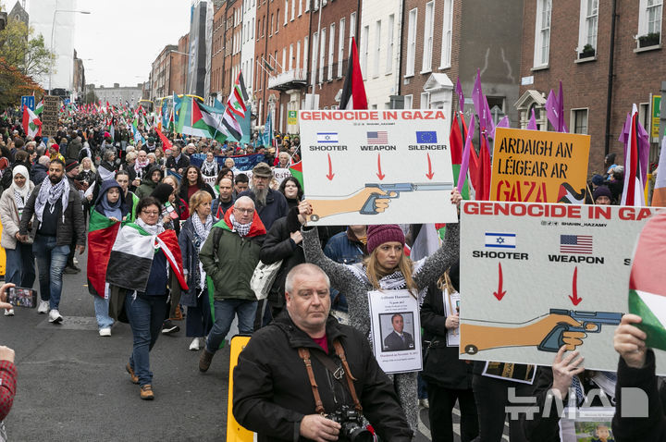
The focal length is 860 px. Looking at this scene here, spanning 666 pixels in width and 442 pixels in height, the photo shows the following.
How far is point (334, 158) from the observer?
16.6ft

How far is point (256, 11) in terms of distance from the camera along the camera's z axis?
69.7m

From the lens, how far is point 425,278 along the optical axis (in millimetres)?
5355

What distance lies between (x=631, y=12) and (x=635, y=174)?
45.2 feet

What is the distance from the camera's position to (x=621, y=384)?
2.72 m

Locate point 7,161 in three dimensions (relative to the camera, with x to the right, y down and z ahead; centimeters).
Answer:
(-668, -123, 1764)

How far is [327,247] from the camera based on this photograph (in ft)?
21.6

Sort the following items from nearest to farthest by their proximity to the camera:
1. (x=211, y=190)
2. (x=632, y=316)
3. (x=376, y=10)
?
(x=632, y=316), (x=211, y=190), (x=376, y=10)

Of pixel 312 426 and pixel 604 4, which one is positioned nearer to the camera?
pixel 312 426

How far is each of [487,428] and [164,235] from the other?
4.03m

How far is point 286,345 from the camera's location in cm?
388

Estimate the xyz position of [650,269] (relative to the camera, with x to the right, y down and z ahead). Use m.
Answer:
(1.00, 0.15, 2.70)

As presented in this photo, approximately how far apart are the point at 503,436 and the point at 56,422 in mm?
3621

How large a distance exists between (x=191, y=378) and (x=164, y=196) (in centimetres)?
286

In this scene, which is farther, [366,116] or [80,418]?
[80,418]

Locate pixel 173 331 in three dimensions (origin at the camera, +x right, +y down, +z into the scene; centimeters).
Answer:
(-198, 137, 1067)

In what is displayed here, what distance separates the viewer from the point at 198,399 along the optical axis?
7.77 metres

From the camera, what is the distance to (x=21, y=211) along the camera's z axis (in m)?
11.4

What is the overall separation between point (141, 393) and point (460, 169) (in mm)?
3560

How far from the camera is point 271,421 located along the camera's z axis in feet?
12.2

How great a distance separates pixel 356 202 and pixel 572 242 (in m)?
1.79

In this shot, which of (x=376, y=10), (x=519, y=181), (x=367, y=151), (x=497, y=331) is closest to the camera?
(x=497, y=331)

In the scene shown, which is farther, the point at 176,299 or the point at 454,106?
the point at 454,106
